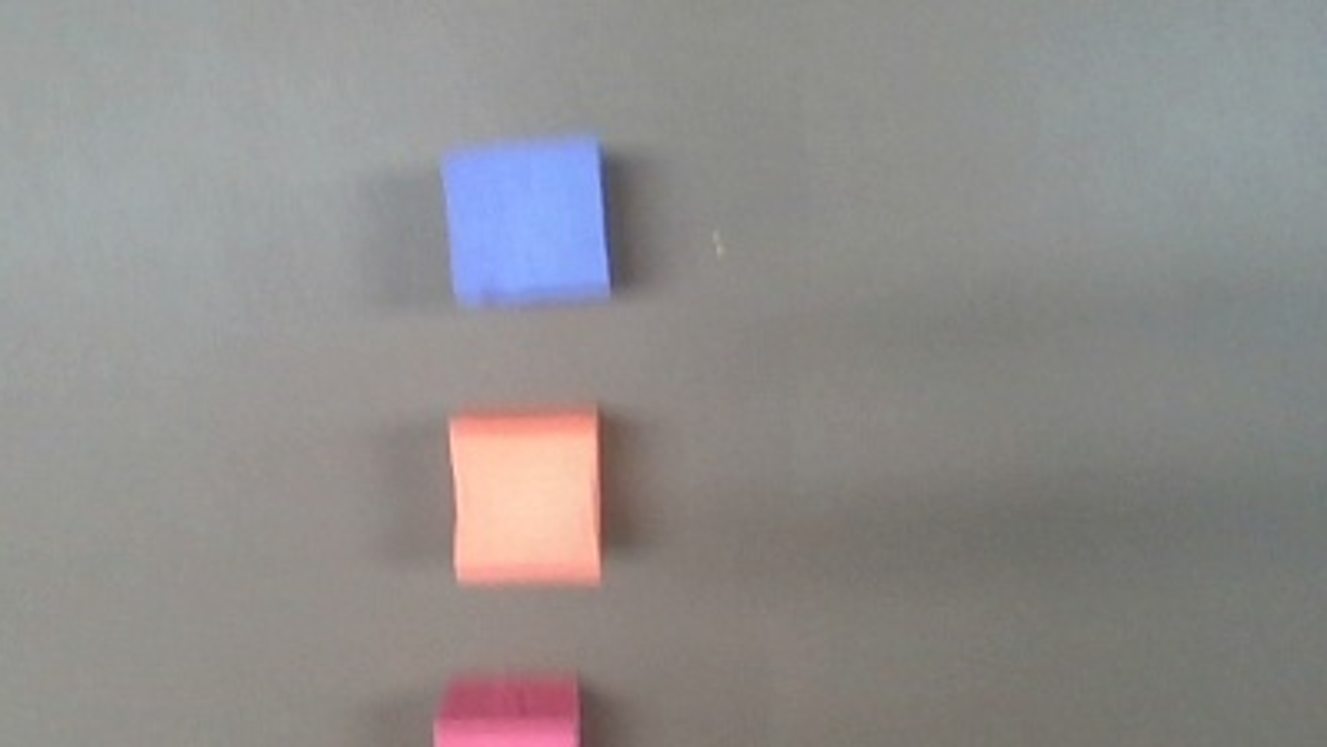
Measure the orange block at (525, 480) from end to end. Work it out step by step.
True size ≈ 6.8 cm
Endpoints: (525, 415), (525, 581)
Size in the image = 581 - 415 = 166 px
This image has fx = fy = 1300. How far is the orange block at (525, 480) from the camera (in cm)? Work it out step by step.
Distance = focal length · true size / size in the image = 1300 · 6.8 / 166 = 53.3 cm
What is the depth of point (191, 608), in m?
0.60
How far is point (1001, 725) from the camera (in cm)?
58.7
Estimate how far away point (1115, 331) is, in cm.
55.4
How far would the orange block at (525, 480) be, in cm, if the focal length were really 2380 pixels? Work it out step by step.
Distance = focal length · true size / size in the image = 2380 · 6.8 / 166 = 97.5 cm
